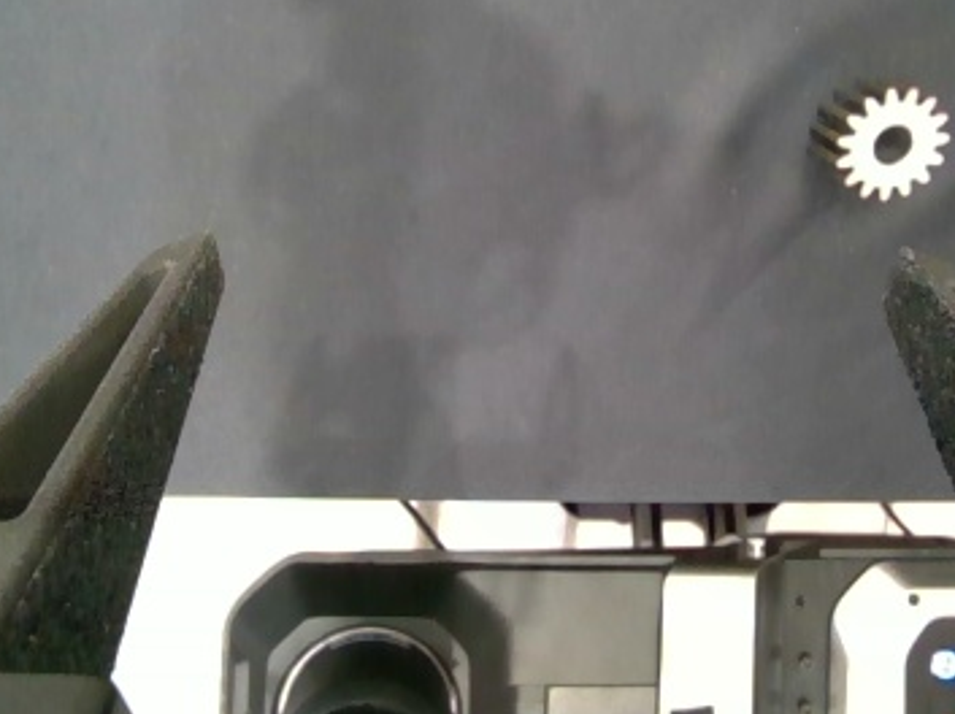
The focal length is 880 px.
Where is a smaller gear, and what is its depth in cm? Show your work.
Position in the image: (880, 136)
Edges: (815, 143), (948, 143)
Apparent size = 948 − 815 = 133 px
Real size ≈ 4.6 cm
Distance = focal length × real size / apparent size = 880 × 4.6 / 133 = 30.4 cm
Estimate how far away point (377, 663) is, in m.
0.418
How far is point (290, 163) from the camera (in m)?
0.331
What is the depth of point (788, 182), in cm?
34.7
